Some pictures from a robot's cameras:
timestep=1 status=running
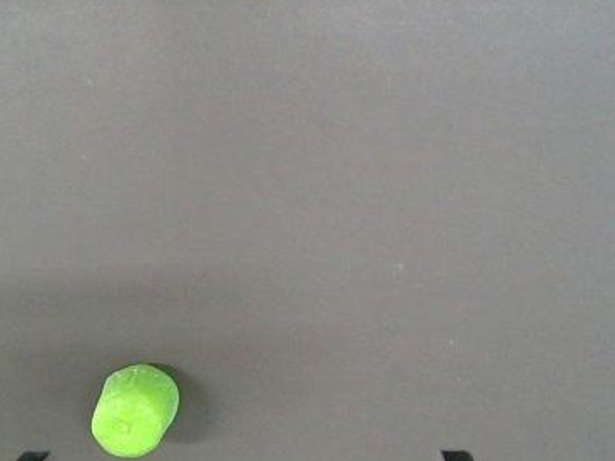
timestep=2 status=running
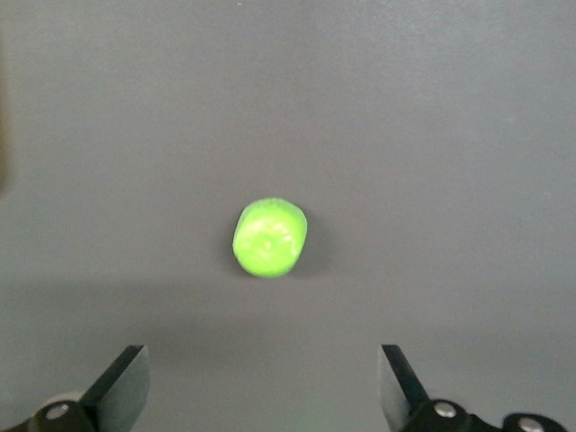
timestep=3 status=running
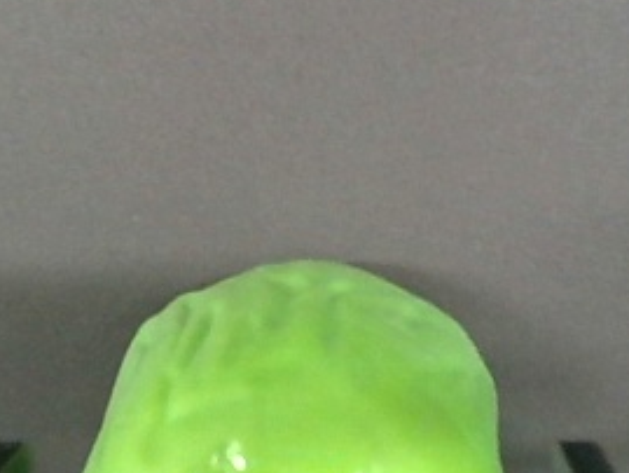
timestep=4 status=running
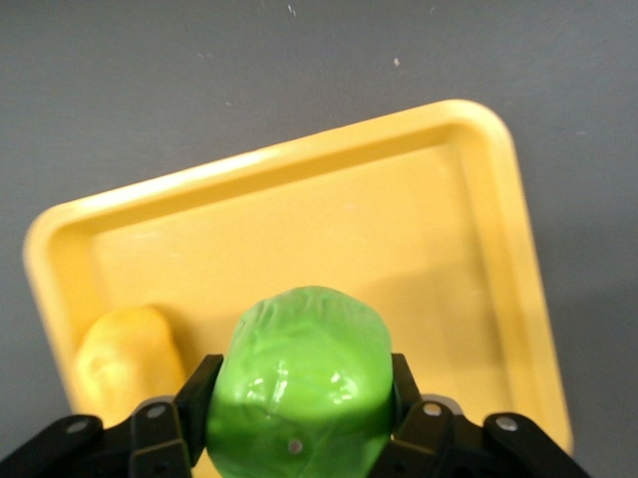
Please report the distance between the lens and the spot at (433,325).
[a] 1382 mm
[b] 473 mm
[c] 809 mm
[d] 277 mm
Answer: [d] 277 mm
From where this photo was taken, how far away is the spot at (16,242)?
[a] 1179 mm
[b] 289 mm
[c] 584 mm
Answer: [b] 289 mm
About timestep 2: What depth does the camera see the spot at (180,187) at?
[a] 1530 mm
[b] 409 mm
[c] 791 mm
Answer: [b] 409 mm
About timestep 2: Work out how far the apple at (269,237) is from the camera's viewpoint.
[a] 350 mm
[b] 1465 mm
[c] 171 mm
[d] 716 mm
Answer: [a] 350 mm
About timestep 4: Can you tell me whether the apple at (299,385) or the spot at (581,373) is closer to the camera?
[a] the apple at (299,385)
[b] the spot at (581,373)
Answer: [a] the apple at (299,385)
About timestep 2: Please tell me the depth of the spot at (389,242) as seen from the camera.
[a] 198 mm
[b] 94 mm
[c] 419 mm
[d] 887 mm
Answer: [c] 419 mm
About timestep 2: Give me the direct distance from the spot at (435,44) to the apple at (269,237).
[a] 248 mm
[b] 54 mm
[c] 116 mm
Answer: [a] 248 mm
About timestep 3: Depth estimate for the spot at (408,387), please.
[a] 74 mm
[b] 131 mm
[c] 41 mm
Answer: [b] 131 mm
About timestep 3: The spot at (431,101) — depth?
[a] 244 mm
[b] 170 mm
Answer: [b] 170 mm
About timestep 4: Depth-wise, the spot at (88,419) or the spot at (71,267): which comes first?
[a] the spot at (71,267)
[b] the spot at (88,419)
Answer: [b] the spot at (88,419)
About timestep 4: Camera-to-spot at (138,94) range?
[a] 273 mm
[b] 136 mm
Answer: [a] 273 mm
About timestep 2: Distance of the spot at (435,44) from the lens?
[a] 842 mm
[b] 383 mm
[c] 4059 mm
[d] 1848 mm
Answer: [b] 383 mm
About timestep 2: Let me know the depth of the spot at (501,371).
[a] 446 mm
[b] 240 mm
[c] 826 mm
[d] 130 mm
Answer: [a] 446 mm
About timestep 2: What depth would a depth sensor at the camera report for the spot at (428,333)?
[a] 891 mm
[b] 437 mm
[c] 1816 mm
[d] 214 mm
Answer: [b] 437 mm
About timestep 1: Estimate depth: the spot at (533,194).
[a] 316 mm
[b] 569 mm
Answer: [b] 569 mm
